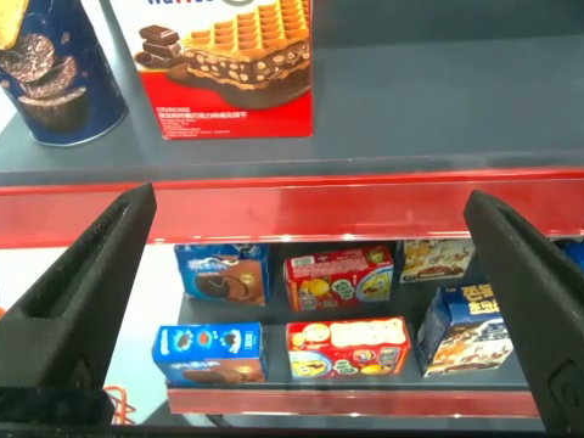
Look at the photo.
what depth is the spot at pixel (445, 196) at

20.1 cm

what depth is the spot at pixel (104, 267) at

8.7 cm

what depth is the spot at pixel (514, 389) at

45.8 cm

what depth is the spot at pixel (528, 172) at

19.9 cm

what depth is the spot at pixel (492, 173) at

20.0 cm

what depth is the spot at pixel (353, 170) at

19.8 cm

